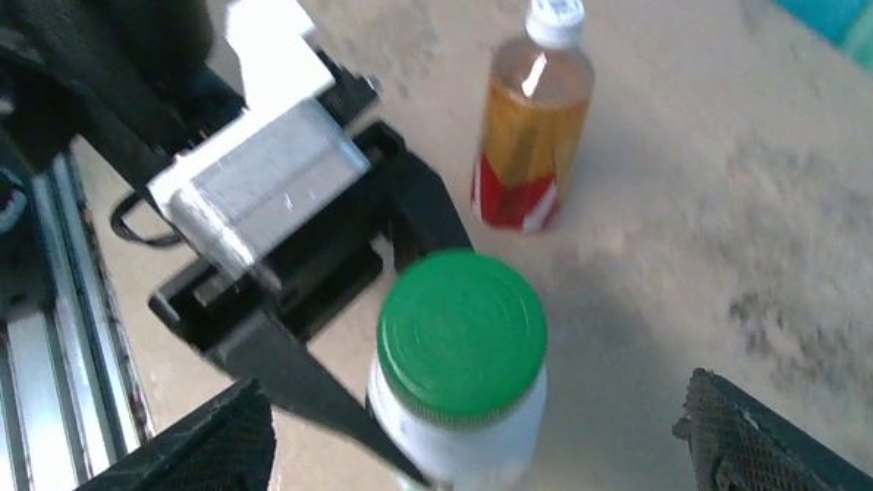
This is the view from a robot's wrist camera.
- From the camera's point of view, which way should the gripper move to get away from the white cap near 556,9, left or right?
[A] left [B] right
- A
- If the camera's view of one object were obstructed by the other after lining them up, which would be getting obstructed, the white cap near 556,9 or the white bottle near 452,456?
[A] the white cap [B] the white bottle
- A
